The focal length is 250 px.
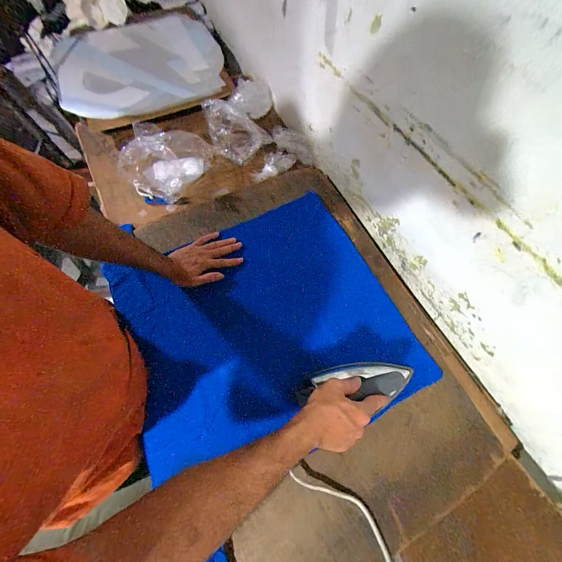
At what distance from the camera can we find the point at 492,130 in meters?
0.320

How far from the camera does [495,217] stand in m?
0.359

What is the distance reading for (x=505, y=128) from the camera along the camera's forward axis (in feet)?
1.008

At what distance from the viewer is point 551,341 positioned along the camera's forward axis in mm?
370

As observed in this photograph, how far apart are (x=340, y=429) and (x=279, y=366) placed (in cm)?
21.0

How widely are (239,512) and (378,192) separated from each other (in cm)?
59.9

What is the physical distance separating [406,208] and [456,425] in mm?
422

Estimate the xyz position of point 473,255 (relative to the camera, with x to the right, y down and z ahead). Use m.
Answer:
(0.316, -0.041, 0.418)

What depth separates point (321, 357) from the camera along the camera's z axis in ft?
1.767

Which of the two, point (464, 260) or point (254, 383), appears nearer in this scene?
point (464, 260)

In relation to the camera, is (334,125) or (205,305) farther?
(334,125)

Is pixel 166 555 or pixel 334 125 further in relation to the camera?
pixel 334 125

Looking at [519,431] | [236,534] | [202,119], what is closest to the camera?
[236,534]

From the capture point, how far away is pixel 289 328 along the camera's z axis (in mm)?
564

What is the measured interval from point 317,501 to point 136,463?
326 mm

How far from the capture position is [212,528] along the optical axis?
25.4 centimetres

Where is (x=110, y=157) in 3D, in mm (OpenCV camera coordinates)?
(-527, -382, 786)

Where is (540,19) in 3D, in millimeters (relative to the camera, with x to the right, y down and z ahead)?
(248, -250, 243)

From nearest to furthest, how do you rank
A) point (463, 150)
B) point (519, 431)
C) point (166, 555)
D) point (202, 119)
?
point (166, 555) < point (463, 150) < point (519, 431) < point (202, 119)

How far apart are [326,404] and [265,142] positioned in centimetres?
74.6

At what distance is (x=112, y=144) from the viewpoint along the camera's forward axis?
2.560 ft

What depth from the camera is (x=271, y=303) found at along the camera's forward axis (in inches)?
22.70

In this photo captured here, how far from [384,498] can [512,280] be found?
403 millimetres
